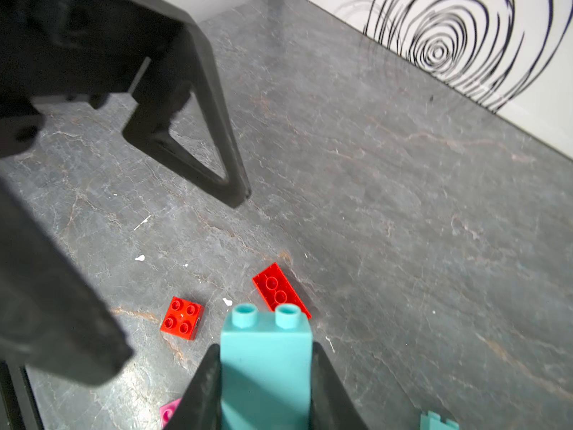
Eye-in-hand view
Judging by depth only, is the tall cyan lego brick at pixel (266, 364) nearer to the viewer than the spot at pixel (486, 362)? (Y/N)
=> Y
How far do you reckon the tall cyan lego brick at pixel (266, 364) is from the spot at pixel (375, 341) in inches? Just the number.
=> 8.8
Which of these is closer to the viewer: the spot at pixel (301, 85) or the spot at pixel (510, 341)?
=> spot at pixel (510, 341)
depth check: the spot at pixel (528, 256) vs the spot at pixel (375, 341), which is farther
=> spot at pixel (528, 256)
